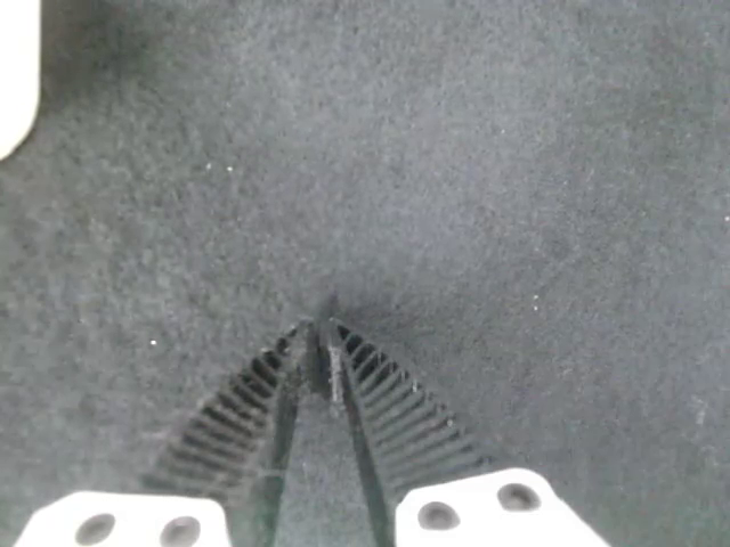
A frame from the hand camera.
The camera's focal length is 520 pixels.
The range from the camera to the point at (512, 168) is 4.9 inches.
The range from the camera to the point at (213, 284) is 4.8 inches.
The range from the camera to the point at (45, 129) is 4.5 inches.
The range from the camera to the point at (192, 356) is 4.8 inches.
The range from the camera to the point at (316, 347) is 4.9 inches.
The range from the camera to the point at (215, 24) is 4.6 inches.
